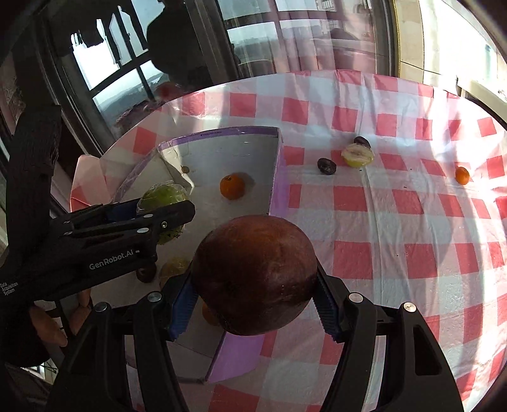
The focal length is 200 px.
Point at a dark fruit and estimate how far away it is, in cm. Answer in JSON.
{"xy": [254, 269], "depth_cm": 8.3}
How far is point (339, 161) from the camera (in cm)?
35.6
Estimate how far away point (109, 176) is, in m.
0.26
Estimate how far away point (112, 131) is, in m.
1.95
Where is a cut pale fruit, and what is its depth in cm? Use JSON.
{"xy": [356, 155], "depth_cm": 31.7}
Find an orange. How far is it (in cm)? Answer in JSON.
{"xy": [231, 185], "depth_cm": 32.6}
